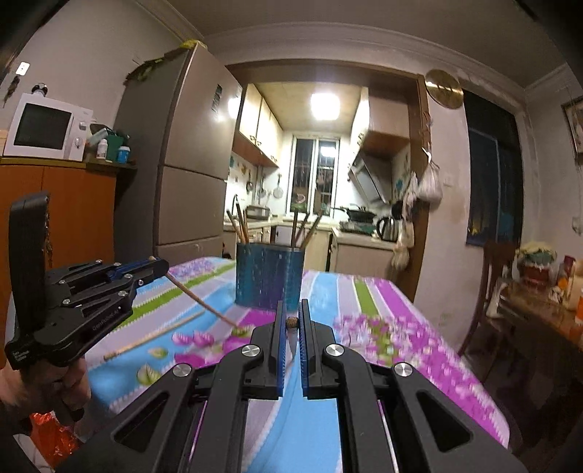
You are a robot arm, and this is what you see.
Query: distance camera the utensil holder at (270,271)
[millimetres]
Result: I'd estimate 460 mm.
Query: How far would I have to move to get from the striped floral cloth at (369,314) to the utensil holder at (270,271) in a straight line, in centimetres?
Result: Just about 24.6 cm.
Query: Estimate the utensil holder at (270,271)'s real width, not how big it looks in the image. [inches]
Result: Around 5.6 in, I'd say.
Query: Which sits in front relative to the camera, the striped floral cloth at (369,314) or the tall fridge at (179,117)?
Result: The striped floral cloth sits closer.
